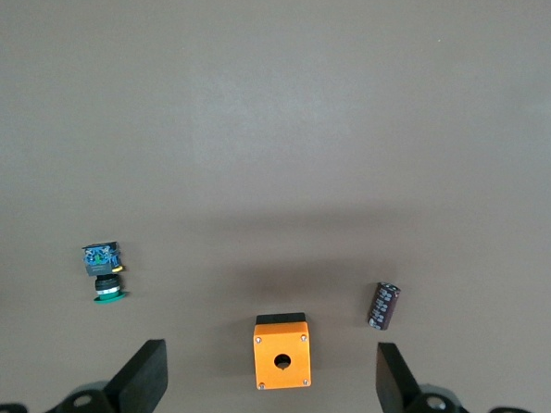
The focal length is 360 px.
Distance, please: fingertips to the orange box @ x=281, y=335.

313 mm

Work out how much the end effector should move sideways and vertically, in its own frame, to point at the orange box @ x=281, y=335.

left 9 mm, down 123 mm

